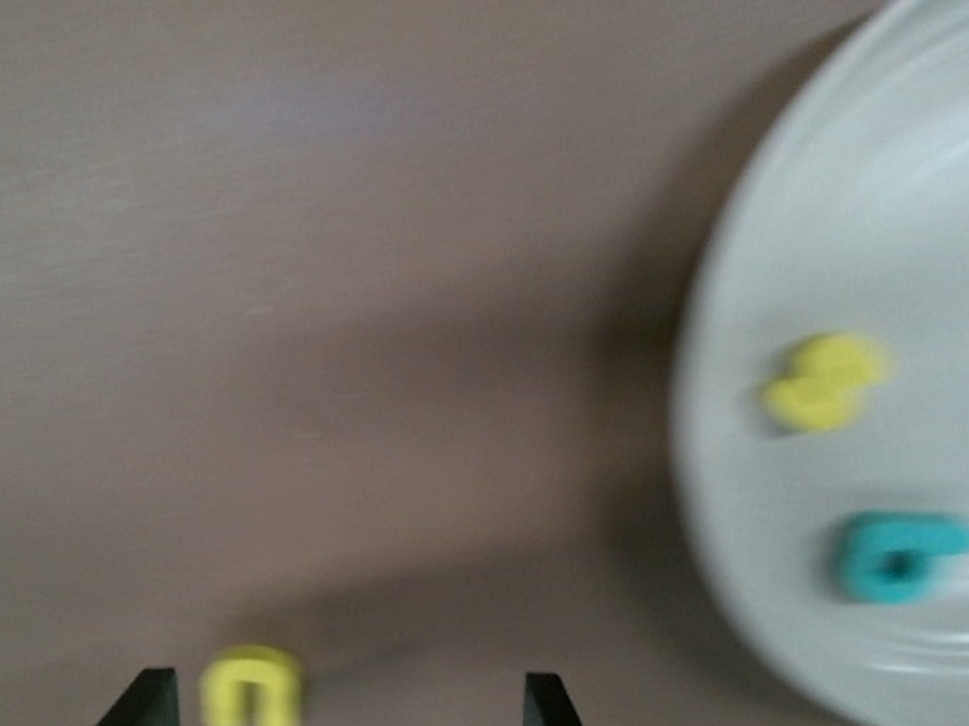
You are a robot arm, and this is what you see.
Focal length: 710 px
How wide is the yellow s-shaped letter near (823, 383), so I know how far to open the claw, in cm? 2.8
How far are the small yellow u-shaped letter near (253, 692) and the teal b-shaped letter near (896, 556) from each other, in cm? 18.1
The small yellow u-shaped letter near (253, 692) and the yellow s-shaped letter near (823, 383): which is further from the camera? small yellow u-shaped letter
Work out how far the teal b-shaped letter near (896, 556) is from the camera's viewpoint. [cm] 18.9
